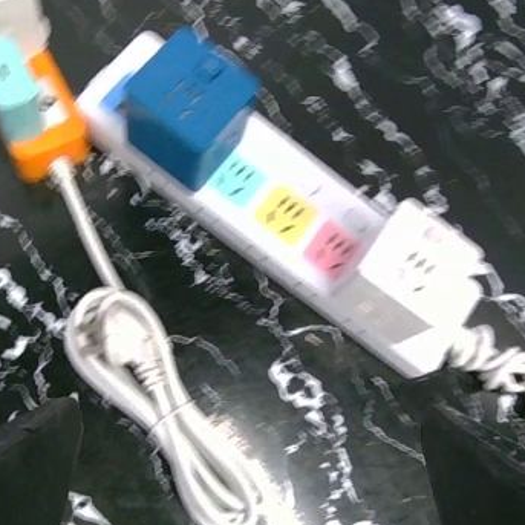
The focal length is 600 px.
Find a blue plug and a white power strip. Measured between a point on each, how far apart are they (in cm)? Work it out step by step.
Blue plug: at (192, 98), depth: about 34.0 cm
White power strip: at (294, 222), depth: about 40.4 cm
Gap in the image plane: about 8.6 cm
Depth gap = 40.4 - 34.0 = 6.4 cm
Total distance = sqrt(gap in the image plane^2 + depth gap^2) = sqrt(8.6^2 + 6.4^2) = 10.7 cm
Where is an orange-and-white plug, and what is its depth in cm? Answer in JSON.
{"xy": [19, 77], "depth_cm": 34.0}
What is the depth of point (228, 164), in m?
0.403
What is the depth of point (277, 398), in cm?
40.9
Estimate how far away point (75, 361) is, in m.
0.378
